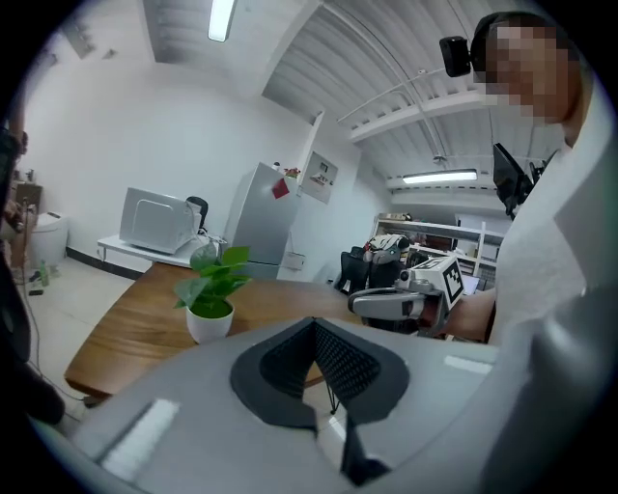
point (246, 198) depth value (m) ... 1.06
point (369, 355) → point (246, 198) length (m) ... 1.22
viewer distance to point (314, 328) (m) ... 0.10
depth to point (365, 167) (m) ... 2.47
